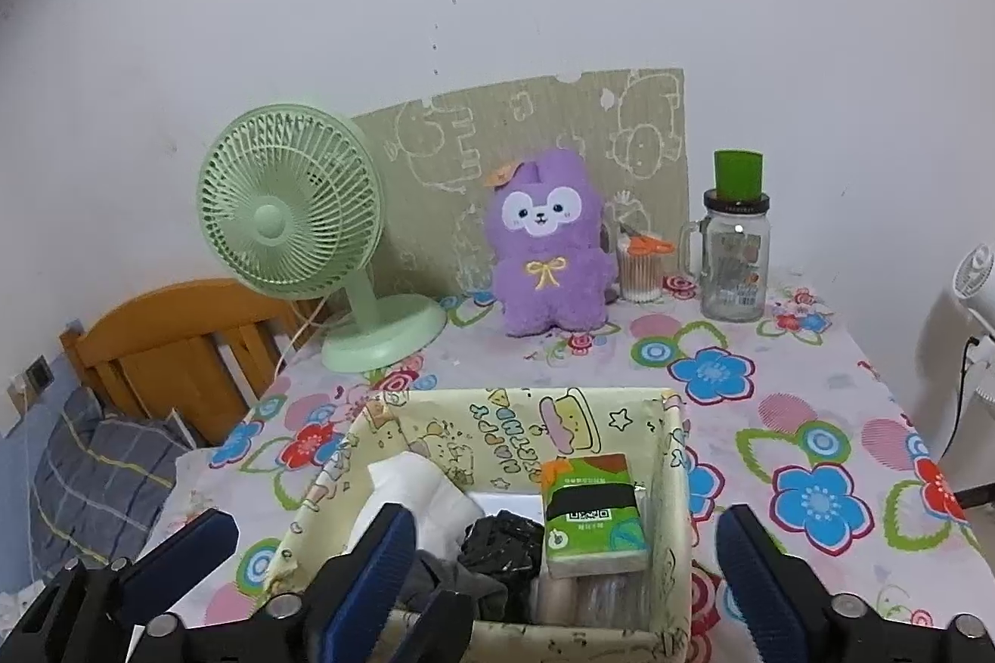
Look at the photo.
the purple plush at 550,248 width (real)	4.8 inches
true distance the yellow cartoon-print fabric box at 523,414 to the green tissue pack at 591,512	3.0 inches
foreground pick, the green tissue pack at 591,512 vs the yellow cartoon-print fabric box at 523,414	the green tissue pack
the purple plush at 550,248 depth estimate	19.2 inches
